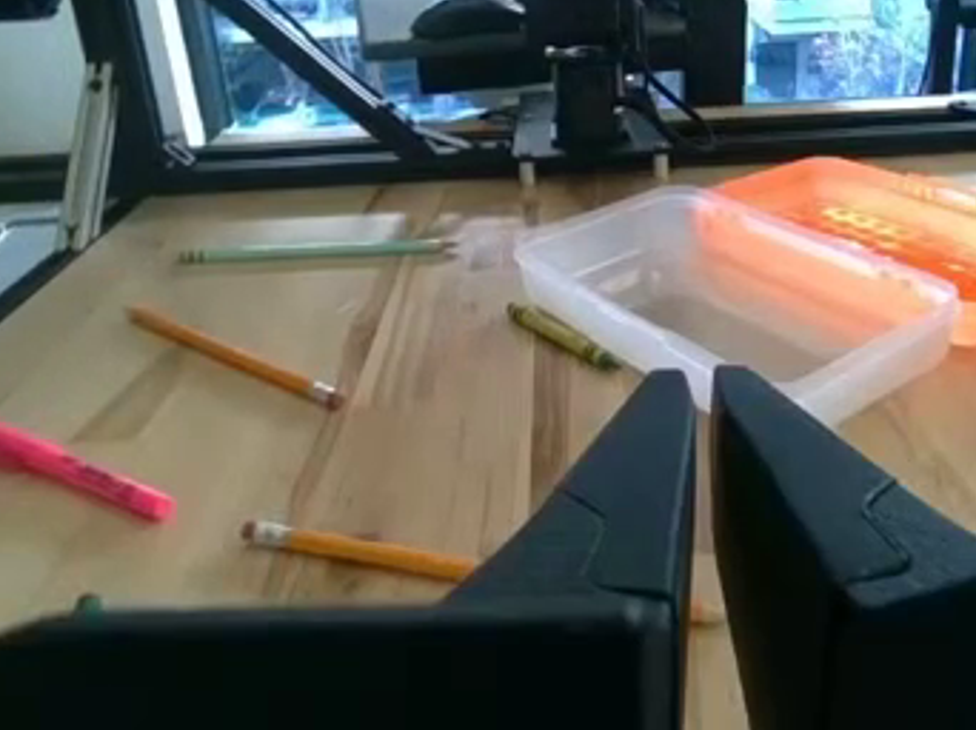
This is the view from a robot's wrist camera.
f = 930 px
### Where would the box @ (737, 292) land, bottom or top, once the image is given a quarter-turn clockwise?
Bottom.

### Which side edge of the frame is the box @ (737, 292) farthest from: right or left?
Left.

